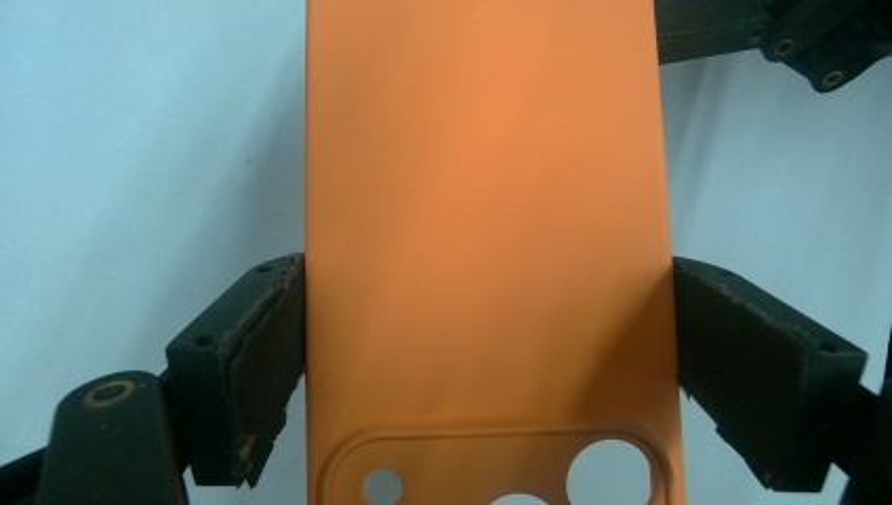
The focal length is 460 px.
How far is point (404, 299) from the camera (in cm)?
8.3
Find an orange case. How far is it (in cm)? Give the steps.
Pixel: (491, 333)
Edges: (308, 252), (670, 252)
Span in the image = 670 - 308 = 362 px
Real span ≈ 6.7 cm
Depth = focal length · real span / span in the image = 460 · 6.7 / 362 = 8.5 cm
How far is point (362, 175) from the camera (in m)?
0.09
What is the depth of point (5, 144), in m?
0.16
